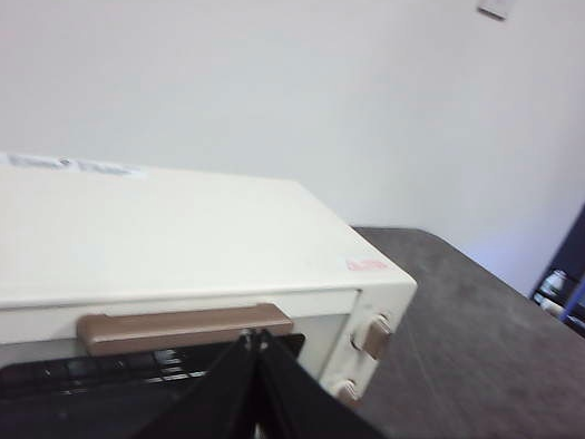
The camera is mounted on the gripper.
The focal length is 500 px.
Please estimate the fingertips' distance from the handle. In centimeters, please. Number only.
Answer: 18
